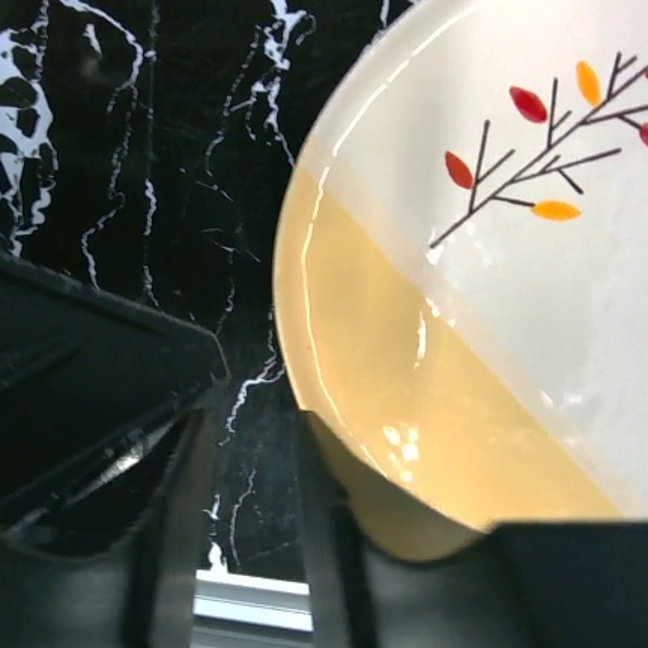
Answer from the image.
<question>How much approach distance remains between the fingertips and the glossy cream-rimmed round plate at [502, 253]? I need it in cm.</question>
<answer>6.4cm</answer>
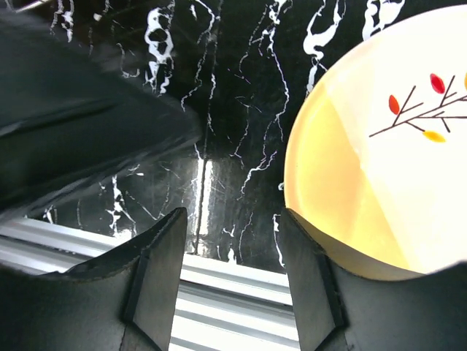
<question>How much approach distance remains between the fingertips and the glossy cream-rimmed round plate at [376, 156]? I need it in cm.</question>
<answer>5.7cm</answer>
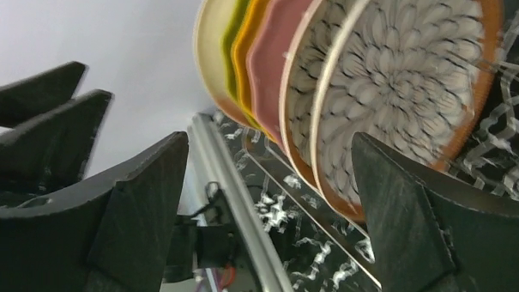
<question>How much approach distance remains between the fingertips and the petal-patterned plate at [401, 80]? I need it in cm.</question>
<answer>10.5cm</answer>
